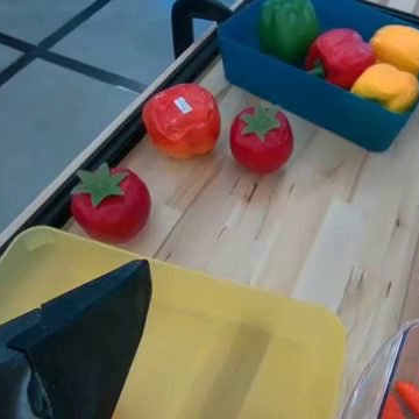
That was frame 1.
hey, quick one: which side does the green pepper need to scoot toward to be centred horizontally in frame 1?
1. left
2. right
1.

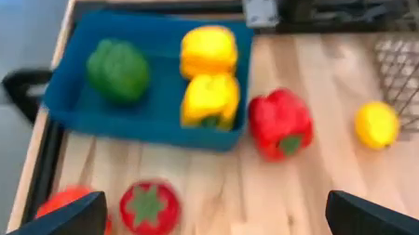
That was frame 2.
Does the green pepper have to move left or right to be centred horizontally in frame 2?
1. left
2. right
2.

